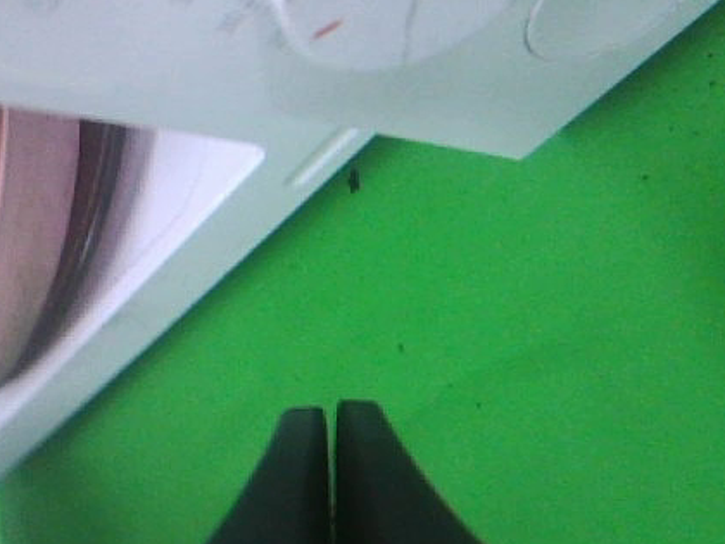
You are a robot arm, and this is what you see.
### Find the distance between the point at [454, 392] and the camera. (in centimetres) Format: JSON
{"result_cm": 23.1}

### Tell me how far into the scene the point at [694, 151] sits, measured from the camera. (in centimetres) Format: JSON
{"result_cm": 18.7}

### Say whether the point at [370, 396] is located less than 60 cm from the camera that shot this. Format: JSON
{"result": true}

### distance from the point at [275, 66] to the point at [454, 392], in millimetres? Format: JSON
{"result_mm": 128}

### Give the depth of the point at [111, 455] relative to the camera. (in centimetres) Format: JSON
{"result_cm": 35.9}

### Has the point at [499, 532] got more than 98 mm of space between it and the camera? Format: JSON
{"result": true}

